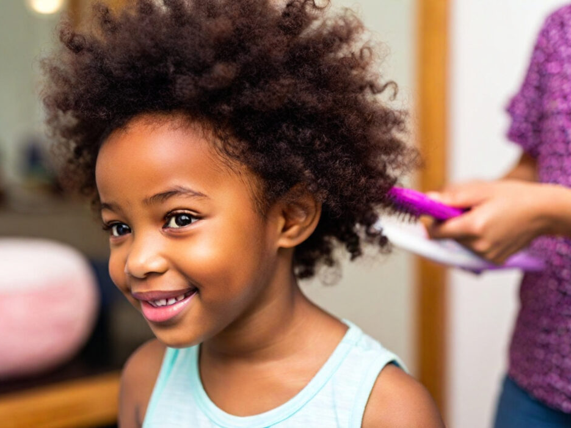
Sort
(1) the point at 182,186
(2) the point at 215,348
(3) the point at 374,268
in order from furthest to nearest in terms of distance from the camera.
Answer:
(3) the point at 374,268 → (2) the point at 215,348 → (1) the point at 182,186

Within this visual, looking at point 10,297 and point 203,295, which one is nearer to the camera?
point 203,295

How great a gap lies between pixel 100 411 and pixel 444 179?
102 cm

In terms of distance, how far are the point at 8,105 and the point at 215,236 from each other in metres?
2.92

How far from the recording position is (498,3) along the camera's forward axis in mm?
1566

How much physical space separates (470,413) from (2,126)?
2545mm

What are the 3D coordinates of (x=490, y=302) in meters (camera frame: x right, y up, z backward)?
(0.50, -0.21, -1.63)

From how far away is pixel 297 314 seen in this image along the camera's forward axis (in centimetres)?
70

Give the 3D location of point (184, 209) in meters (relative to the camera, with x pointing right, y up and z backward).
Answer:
(-0.09, 0.00, -0.59)

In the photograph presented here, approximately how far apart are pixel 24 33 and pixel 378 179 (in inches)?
107

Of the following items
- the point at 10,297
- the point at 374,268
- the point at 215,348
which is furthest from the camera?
the point at 374,268

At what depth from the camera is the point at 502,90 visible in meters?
1.58

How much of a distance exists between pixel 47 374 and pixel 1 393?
5.2 inches

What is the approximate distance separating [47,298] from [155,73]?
108 centimetres

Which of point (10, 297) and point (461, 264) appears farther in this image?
point (10, 297)

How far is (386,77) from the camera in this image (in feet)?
5.42

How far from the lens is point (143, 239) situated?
23.7 inches

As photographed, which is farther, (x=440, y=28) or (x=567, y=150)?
(x=440, y=28)

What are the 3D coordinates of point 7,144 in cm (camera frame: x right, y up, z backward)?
(-136, 34, -326)

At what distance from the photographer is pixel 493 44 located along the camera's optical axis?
1588 millimetres

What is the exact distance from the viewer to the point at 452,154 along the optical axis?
1.69 m

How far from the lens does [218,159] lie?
61cm

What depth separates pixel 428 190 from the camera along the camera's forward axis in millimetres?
1717
